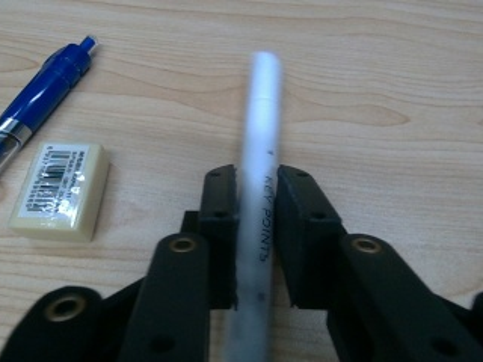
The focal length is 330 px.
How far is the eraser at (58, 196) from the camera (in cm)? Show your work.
True size ≈ 3.2 cm
Opposite edges: (48, 238), (71, 144)
Size in the image = sqrt((71 - 48)^2 + (238 - 144)^2) = 97 px
Depth = focal length * true size / size in the image = 330 * 3.2 / 97 = 10.9 cm
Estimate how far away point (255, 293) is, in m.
0.082
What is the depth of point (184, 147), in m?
0.127
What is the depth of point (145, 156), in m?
0.125
